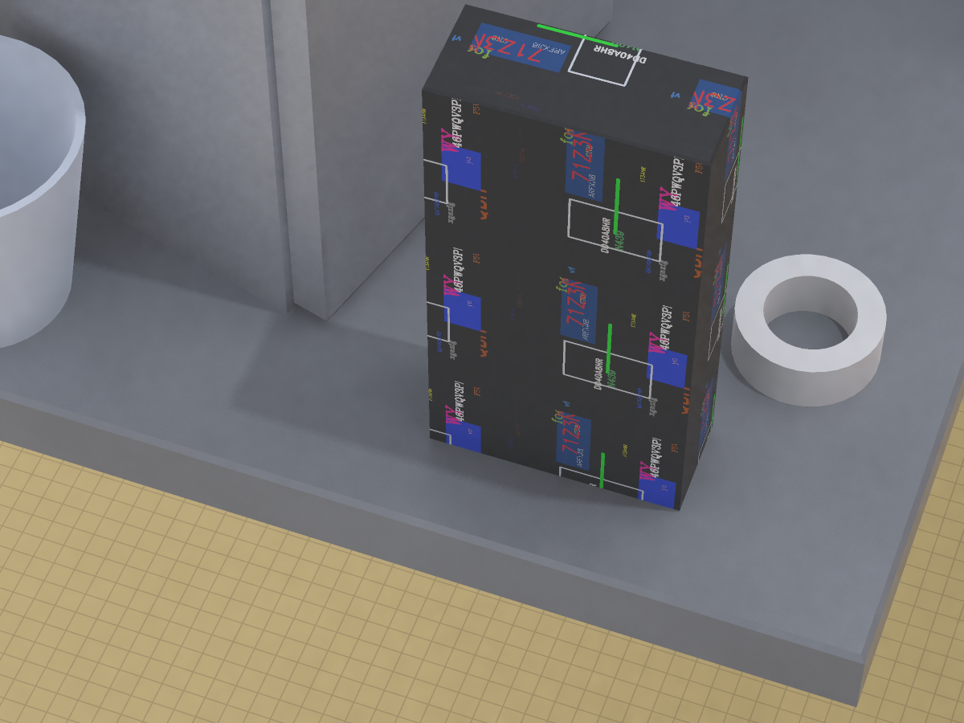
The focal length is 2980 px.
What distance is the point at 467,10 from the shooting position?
2.886 feet

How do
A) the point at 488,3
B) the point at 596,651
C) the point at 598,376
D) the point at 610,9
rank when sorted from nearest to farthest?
1. the point at 598,376
2. the point at 488,3
3. the point at 610,9
4. the point at 596,651

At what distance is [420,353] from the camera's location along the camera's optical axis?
40.08 inches

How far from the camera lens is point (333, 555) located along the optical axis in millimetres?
2022

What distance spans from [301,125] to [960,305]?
0.244 metres

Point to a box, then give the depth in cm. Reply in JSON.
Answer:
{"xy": [577, 251], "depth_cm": 89.2}

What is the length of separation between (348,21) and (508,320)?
4.18 inches

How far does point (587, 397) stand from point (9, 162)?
23.0cm

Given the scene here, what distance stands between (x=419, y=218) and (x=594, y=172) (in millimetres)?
195

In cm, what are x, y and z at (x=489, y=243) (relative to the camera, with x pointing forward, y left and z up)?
(90.4, -0.2, 3.6)

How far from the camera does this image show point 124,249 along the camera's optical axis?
3.433 feet

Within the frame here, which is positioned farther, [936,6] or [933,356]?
[936,6]

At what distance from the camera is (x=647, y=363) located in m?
0.922

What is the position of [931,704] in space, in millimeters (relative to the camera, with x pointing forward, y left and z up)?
(1950, -295, -225)

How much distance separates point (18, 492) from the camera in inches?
80.88

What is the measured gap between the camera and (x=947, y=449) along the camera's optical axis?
207.7cm

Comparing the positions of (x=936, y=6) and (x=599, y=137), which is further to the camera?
(x=936, y=6)

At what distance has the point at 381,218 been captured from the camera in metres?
1.021
